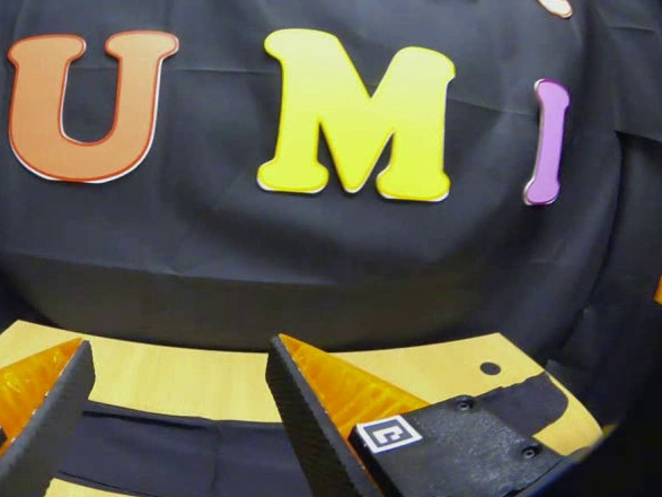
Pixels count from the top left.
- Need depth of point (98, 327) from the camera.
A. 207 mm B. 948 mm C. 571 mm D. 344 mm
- C
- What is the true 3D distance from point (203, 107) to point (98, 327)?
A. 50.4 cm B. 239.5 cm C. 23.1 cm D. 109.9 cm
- A
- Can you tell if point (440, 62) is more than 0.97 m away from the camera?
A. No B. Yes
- A
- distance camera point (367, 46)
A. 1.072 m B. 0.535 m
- B
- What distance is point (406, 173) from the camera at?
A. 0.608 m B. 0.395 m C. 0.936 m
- A
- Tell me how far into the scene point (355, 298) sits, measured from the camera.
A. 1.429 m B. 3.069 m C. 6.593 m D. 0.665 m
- D
